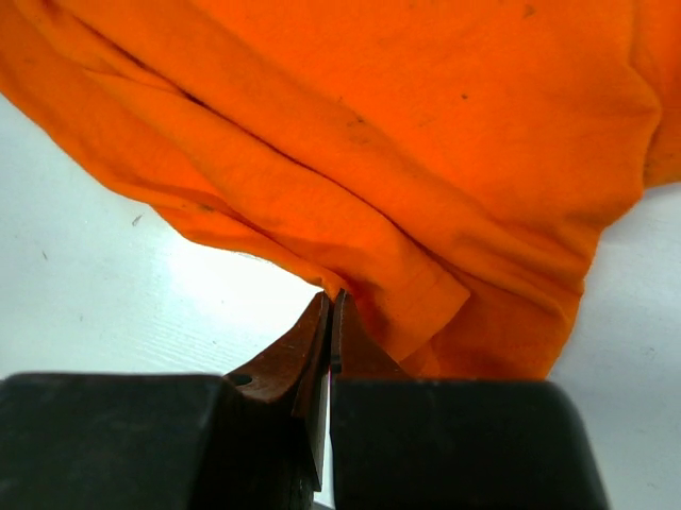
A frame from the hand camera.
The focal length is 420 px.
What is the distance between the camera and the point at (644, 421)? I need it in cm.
17.6 cm.
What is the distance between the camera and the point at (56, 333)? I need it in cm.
22.4 cm.
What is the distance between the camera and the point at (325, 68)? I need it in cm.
17.9 cm.
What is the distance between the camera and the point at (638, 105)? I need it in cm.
14.7 cm.
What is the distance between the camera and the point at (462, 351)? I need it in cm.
17.6 cm.
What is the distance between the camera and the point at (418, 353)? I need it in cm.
17.5 cm.
